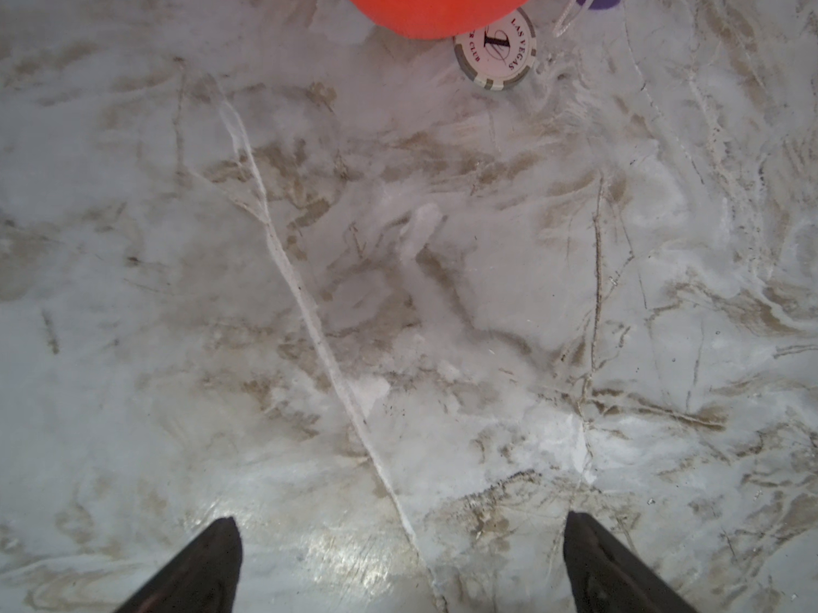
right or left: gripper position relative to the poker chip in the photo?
left

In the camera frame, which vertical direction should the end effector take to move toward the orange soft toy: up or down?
up

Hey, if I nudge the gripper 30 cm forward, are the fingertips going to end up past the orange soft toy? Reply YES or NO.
YES

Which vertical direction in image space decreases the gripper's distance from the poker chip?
up

